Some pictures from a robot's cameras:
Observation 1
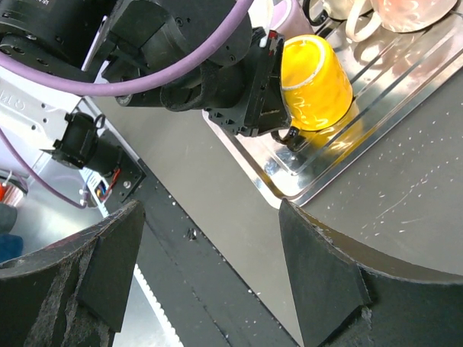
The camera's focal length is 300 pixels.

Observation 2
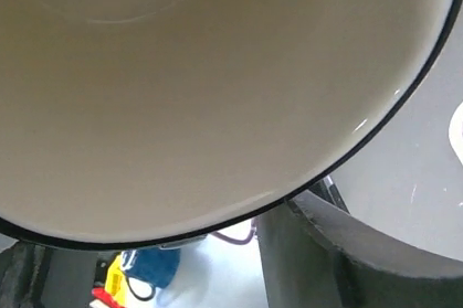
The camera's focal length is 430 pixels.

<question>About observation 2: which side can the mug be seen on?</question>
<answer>Left.</answer>
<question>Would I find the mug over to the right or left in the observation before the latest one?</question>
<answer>Right.</answer>
